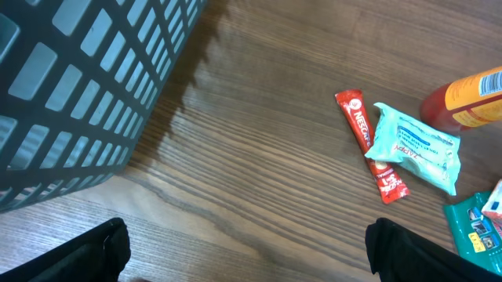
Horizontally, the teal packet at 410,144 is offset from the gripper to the right.
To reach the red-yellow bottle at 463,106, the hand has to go right.
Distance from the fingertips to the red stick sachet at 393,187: 28.5 cm.
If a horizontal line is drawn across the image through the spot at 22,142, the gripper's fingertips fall below it.
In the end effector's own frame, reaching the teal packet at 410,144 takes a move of 19.0 cm to the right, 6.4 cm down and 20.0 cm forward.
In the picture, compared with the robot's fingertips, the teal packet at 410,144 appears higher.
